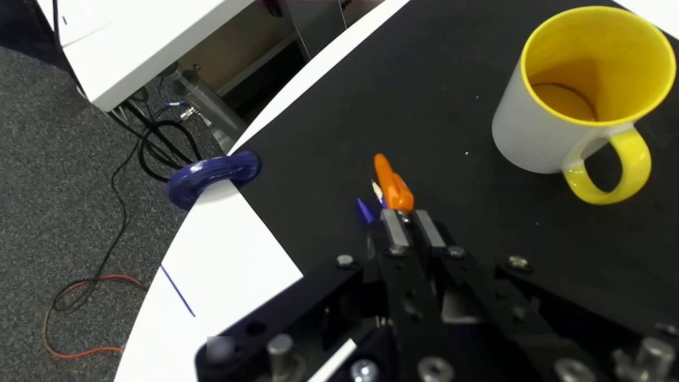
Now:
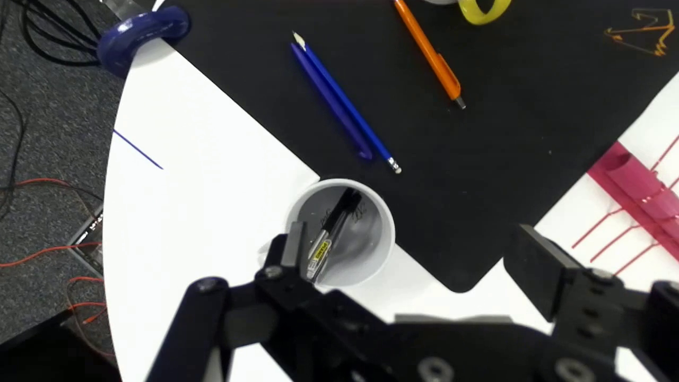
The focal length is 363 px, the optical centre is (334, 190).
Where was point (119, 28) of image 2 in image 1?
[191, 168]
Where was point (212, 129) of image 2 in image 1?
[257, 279]
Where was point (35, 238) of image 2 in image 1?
[97, 334]
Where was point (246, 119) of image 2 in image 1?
[295, 273]
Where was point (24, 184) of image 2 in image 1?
[107, 278]
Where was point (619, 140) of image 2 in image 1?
out of view
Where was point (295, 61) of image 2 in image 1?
[360, 216]
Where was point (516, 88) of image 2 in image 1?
[654, 289]
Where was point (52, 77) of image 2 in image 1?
[161, 187]
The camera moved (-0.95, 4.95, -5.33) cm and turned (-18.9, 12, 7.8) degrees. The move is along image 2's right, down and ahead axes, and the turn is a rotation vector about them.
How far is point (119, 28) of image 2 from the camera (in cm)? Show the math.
Same point in image 1: (191, 168)
Lens distortion: small
Corrected for the turn = (191, 168) rotated by (18.9, -12, -7.8) degrees = (67, 60)
Shift in x = 67 − 119 = -52 px
Pixels from centre = 67 − 334 = -267 px
Depth = (focal length × move right − pixels from centre × move ahead) / shift = (363 × (-0.95) − (-267) × (-5.33)) / (-52) = (-344.85 − 1423.11) / (-52) = -1767.96 / (-52) = 34.0 cm
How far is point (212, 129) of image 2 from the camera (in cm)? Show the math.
Same point in image 1: (257, 279)
Lens distortion: small
Corrected for the turn = (257, 279) rotated by (18.9, -12, -7.8) degrees = (181, 174)
Shift in y = 174 − 129 = 45 px
Pixels from centre = 174 − 190 = -16 px
Depth = (focal length × move down − pixels from centre × move ahead) / shift = (363 × 4.95 − (-16) × (-5.33)) / 45 = (1796.85 − 85.28) / 45 = 1711.57 / 45 = 38.0 cm
